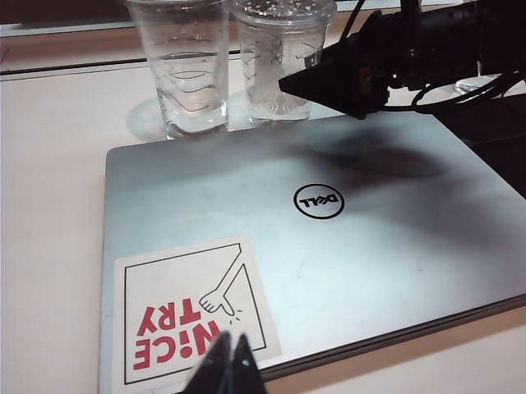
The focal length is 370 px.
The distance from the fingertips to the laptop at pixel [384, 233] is 20.2 centimetres.
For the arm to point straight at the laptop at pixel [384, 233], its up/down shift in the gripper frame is 7.6 centimetres down.
